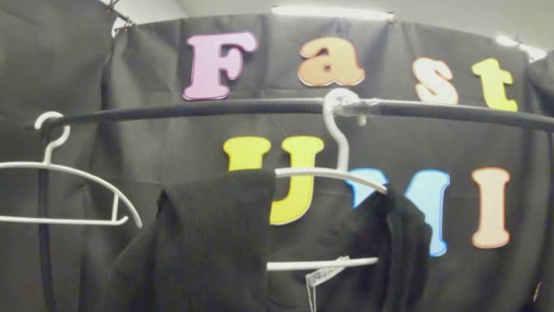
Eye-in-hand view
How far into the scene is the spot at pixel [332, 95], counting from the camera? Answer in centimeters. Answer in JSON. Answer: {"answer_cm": 32.3}
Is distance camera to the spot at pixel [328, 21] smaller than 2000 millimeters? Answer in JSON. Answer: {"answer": true}
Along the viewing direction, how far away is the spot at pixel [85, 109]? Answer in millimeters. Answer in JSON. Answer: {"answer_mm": 1038}
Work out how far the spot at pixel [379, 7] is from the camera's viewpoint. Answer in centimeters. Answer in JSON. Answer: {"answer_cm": 272.4}
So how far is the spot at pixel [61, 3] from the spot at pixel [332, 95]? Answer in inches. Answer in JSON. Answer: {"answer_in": 52.0}
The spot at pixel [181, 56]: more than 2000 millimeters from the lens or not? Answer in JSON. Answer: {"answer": false}
